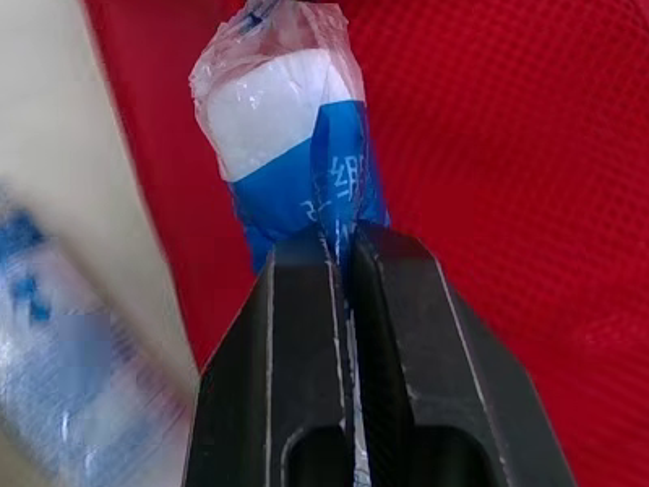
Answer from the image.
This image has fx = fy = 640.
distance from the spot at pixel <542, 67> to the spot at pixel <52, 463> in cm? 14.7
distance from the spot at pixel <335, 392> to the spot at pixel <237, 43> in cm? 6.7
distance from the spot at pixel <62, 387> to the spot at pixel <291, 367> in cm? 7.9
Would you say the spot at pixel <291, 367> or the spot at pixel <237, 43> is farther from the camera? spot at pixel <237, 43>
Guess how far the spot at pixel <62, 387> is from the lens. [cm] 12.3
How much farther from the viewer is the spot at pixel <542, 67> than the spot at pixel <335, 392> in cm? 10.3
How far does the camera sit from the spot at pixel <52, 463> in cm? 12.4
